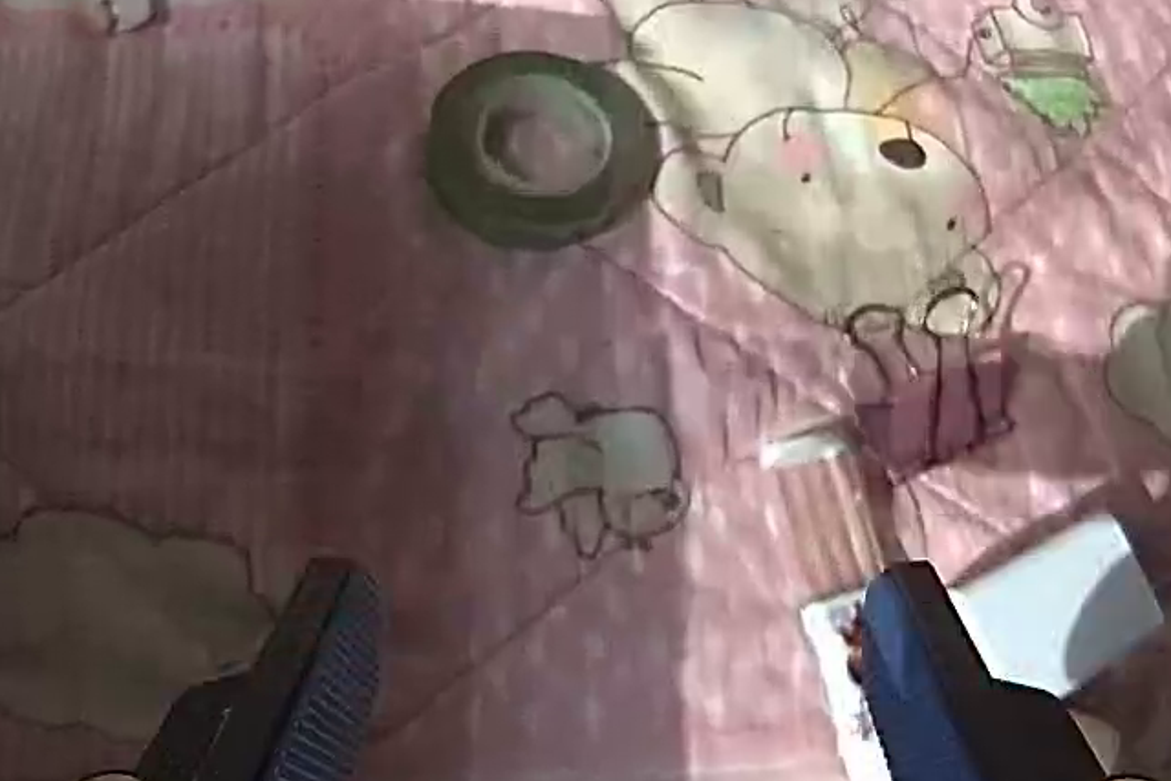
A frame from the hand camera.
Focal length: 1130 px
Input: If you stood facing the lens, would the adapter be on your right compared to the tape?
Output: No.
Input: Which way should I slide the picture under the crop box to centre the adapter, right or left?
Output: Left.
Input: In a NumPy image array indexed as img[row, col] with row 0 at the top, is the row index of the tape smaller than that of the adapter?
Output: Yes.
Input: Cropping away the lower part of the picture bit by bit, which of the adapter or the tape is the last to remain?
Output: The tape.
